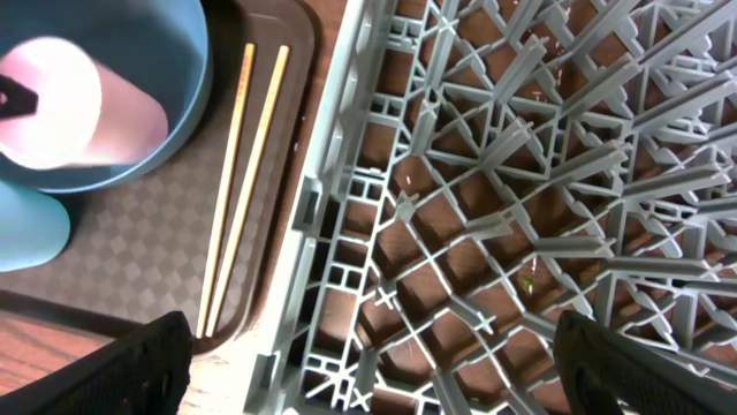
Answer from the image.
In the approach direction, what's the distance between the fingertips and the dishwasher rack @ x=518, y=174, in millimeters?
190 mm
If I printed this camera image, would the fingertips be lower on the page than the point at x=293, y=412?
no
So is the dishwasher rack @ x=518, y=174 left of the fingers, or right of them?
right
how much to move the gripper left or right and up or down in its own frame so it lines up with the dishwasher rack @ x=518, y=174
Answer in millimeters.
113 mm right and 23 mm down
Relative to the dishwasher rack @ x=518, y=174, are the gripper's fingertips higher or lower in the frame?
lower
